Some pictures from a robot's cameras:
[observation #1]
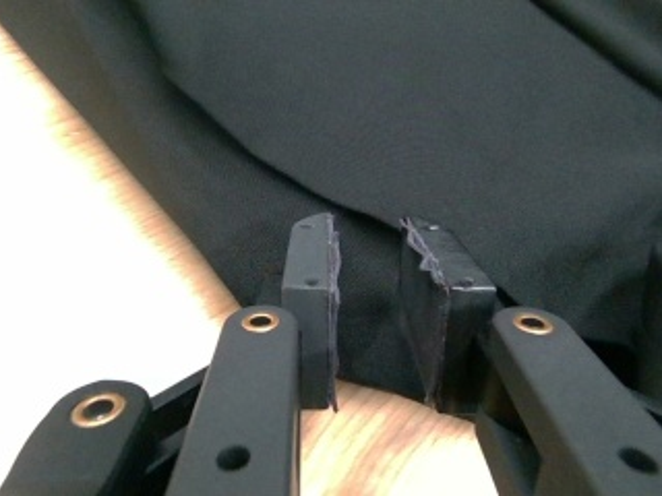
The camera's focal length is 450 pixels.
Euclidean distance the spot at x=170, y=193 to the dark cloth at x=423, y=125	10.0 cm
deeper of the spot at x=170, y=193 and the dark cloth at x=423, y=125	the dark cloth at x=423, y=125
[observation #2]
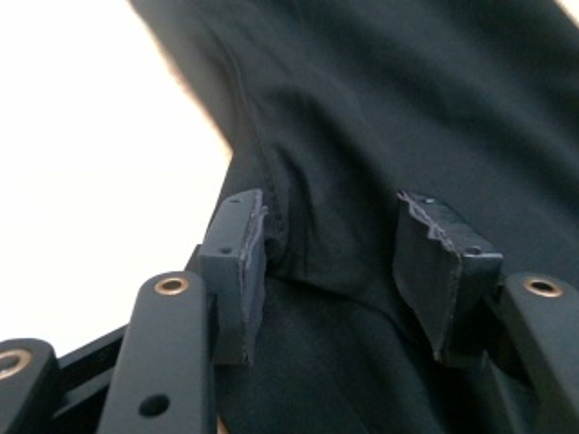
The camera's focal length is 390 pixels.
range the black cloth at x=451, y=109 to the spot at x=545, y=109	4.8 cm
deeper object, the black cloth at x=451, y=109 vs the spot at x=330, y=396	the black cloth at x=451, y=109
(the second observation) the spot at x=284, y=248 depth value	12.5 cm
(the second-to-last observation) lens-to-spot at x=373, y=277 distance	13.9 cm
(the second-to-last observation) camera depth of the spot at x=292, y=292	7.8 cm
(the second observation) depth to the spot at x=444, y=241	8.4 cm
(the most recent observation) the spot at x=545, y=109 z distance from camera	18.1 cm
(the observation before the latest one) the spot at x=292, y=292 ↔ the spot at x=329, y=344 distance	1.2 cm
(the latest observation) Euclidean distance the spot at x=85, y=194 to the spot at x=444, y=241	10.4 cm
